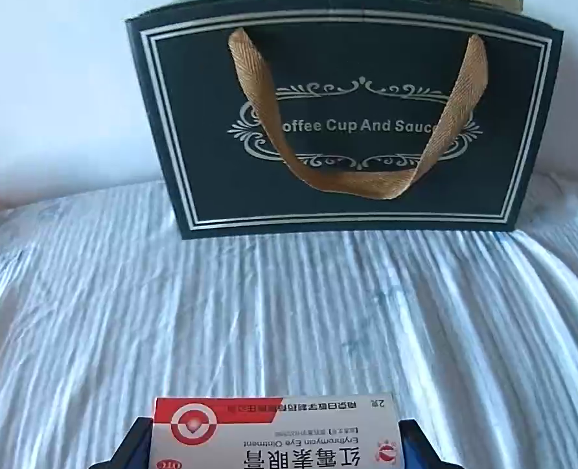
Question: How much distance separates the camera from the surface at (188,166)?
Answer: 27.7 centimeters

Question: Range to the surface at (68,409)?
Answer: 20.2 centimeters

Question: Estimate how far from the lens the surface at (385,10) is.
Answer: 20.4 centimeters

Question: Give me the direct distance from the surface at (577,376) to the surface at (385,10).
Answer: 25.3 centimeters

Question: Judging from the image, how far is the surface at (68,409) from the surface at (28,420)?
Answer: 3.3 centimeters

